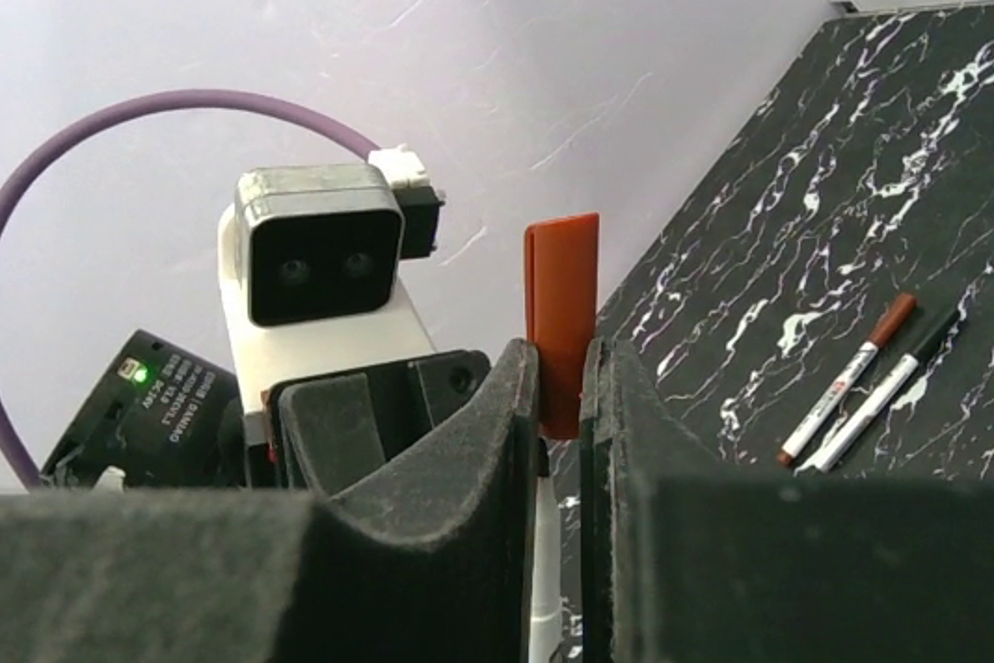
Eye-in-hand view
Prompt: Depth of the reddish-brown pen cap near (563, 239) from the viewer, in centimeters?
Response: 14 cm.

